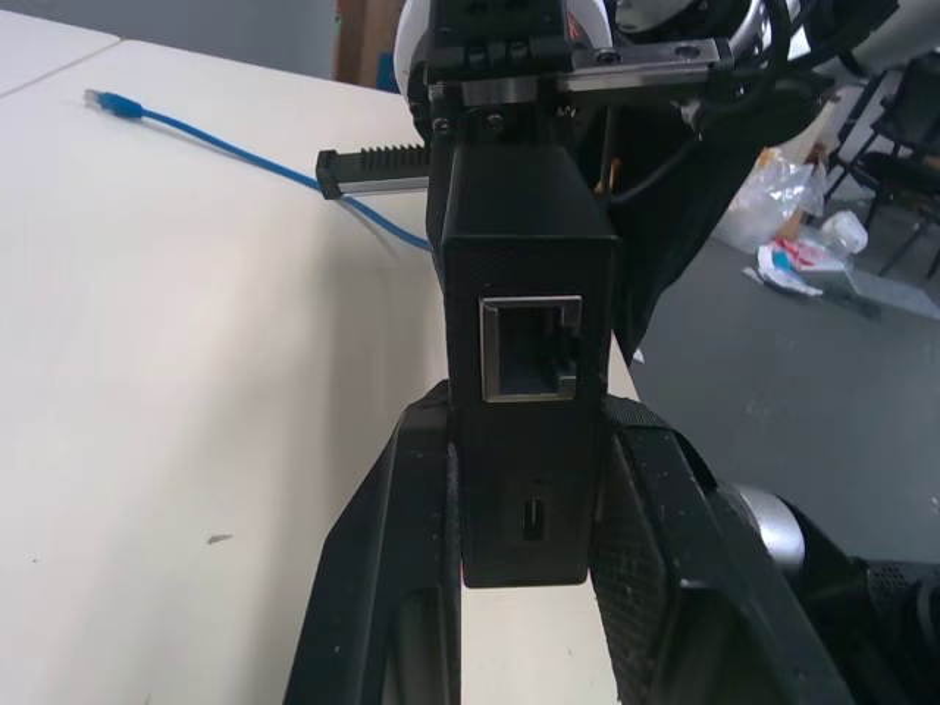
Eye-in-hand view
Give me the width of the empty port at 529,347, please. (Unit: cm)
1.3 cm
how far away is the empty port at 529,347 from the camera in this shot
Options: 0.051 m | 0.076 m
0.076 m
